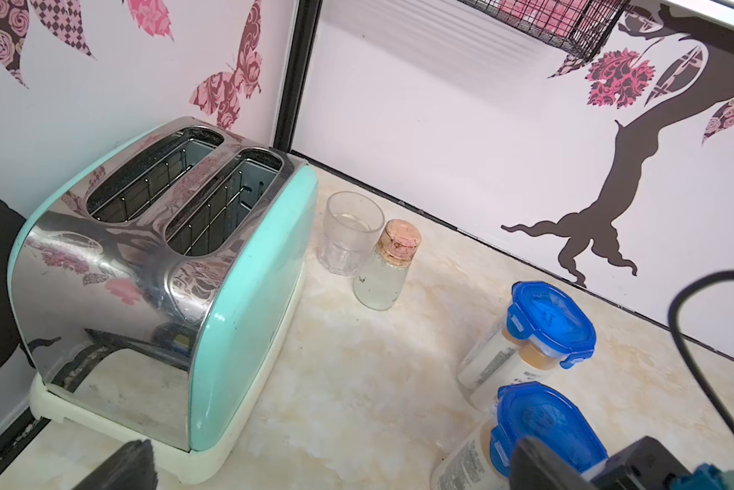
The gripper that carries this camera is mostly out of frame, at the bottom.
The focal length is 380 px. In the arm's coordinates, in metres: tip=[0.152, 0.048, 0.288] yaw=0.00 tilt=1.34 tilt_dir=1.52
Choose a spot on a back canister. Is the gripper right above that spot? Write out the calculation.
Back canister: pixel (482, 360)
Going straight down, the gripper lands: below the image
Error right in the image ~ 0.239 m
Error up in the image ~ 0.215 m
Image right, in the arm's axes = (cos(yaw), sin(yaw)) = (cos(0.00), sin(0.00)) = (1.000, 0.000)
Image up, in the arm's axes = (-sin(yaw), cos(yaw)) = (0.000, 1.000)
Move = error right * image right + error up * image up = 0.239 * (1.000, 0.000) + 0.215 * (0.000, 1.000) = (0.239, 0.215) m
New position = tip + move = (0.152, 0.048) + (0.239, 0.215) = (0.391, 0.263) m
Distance to move = sqrt(0.239**2 + 0.215**2) = 0.321 m
Lined up (within 0.02 m)? 0.321 >= 0.02, so no
